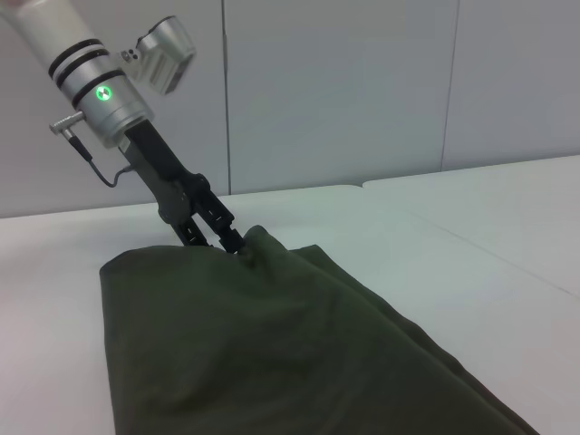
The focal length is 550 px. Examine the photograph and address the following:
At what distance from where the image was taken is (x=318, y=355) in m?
0.408

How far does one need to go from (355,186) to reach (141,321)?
1.644 ft

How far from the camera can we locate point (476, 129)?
3.198ft

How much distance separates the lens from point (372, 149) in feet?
2.978

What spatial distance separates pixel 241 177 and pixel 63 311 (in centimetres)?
39.4

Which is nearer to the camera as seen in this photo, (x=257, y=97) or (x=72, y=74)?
(x=72, y=74)

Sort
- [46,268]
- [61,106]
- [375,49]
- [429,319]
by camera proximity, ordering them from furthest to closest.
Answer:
1. [375,49]
2. [61,106]
3. [46,268]
4. [429,319]

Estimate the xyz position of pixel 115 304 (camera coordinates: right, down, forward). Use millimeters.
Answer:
(-155, 73, 478)

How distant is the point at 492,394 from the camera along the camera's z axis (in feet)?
1.234

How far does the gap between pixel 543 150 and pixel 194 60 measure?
68.0cm

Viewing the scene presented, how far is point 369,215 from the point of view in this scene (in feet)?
2.431

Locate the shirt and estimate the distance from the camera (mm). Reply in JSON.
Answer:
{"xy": [273, 354], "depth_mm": 407}

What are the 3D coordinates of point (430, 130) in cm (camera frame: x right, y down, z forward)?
(23.1, -15.3, 93.9)

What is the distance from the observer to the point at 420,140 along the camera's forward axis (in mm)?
938

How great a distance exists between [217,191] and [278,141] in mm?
121

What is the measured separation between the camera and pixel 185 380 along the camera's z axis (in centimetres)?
37.7

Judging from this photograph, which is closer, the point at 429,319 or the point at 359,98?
the point at 429,319

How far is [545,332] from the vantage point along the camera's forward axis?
459 mm
